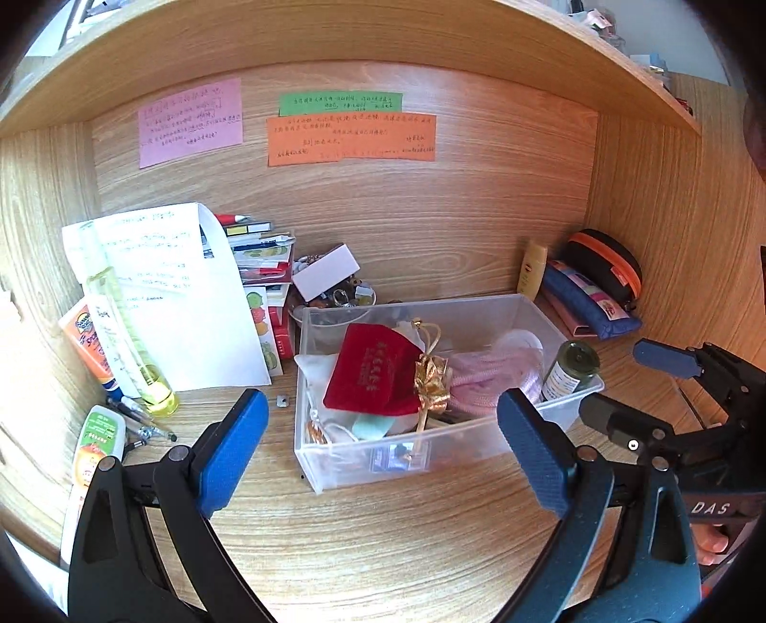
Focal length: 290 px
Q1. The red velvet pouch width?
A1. 6 centimetres

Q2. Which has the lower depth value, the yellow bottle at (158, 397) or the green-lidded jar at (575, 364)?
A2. the green-lidded jar

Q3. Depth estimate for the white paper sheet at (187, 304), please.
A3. 23 centimetres

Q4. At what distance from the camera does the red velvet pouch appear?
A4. 20 centimetres

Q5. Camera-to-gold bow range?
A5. 21 centimetres

